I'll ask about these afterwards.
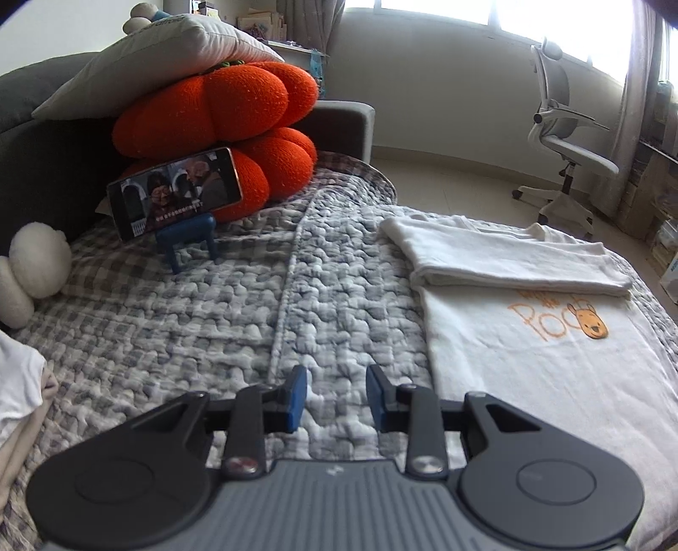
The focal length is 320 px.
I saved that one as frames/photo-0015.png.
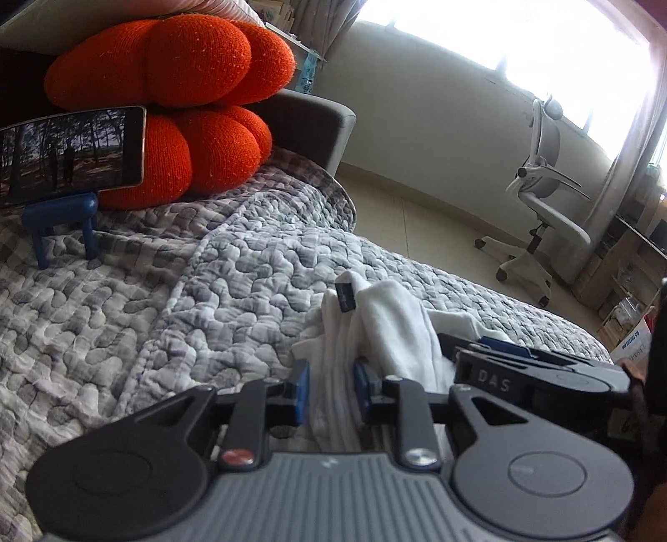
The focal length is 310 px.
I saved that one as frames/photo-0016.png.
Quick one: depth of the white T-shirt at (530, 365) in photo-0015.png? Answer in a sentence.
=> Seen from the camera, the white T-shirt at (530, 365) in photo-0015.png lies at a depth of 243 mm.
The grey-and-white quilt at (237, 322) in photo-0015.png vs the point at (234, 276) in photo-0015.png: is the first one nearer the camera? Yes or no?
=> yes
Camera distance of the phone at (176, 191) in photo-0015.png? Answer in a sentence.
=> From the lens, the phone at (176, 191) in photo-0015.png is about 338 mm away.
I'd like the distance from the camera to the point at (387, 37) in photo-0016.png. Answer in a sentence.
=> Measured from the camera, the point at (387, 37) in photo-0016.png is 1447 mm away.
